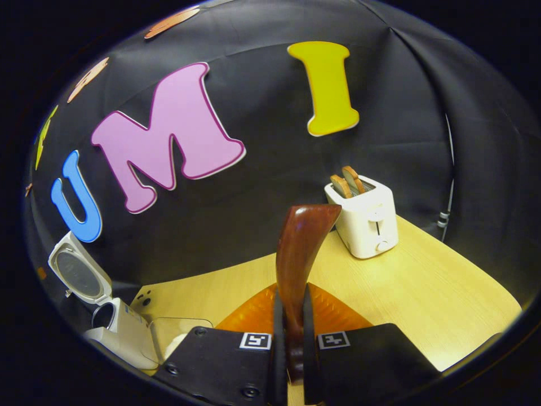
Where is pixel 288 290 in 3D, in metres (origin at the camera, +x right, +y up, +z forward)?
(0.010, -0.059, 0.096)

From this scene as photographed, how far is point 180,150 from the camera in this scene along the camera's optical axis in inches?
13.61

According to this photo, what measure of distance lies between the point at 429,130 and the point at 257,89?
48.8cm

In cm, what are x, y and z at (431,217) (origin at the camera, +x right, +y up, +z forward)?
(56.2, -5.2, 44.3)

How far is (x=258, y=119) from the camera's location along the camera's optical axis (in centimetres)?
35.4

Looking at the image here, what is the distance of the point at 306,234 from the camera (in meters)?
0.09

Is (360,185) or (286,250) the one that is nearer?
(286,250)

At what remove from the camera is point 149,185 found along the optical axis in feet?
1.20

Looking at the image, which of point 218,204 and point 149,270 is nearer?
point 218,204

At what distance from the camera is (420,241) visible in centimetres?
31.0

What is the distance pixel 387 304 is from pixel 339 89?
537mm

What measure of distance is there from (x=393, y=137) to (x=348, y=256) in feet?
1.28

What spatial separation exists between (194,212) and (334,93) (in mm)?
485

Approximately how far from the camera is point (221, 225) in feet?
1.56

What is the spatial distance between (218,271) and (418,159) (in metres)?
0.77

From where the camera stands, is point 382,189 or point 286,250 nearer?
point 286,250

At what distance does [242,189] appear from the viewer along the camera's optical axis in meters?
0.43

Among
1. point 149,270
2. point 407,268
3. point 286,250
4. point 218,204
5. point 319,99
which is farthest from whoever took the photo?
point 149,270

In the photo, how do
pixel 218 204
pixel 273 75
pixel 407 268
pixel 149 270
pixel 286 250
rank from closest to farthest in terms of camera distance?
pixel 286 250 < pixel 407 268 < pixel 273 75 < pixel 218 204 < pixel 149 270

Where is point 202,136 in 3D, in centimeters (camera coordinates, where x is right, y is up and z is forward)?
(-14.8, 16.1, 34.2)

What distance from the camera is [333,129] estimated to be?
395mm

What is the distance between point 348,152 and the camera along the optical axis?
43.3 centimetres

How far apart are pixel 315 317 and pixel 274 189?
384 millimetres
